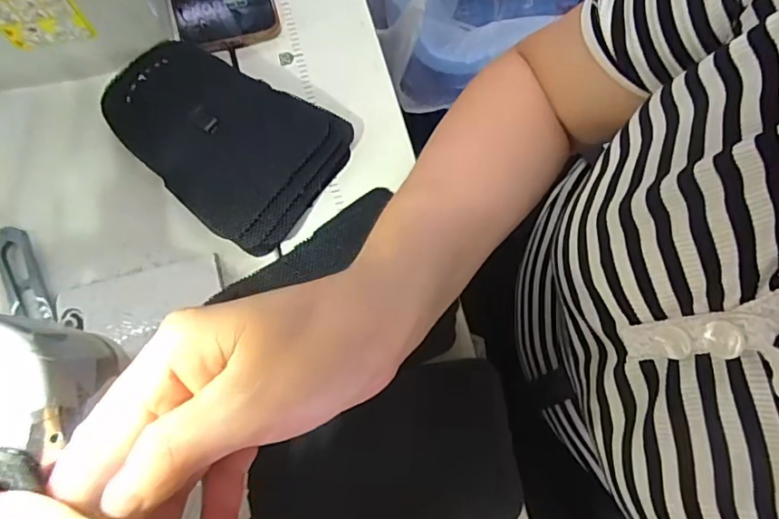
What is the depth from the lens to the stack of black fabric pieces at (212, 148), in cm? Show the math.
Edges: (133, 60), (312, 203)
True size across the line of sight: about 16.3 cm
Size in pixels = sqrt((312 - 133)^2 + (203 - 60)^2) = 229 px
Focal length: about 510 px
Depth = focal length * true size / size in pixels = 510 * 16.3 / 229 = 36.3 cm
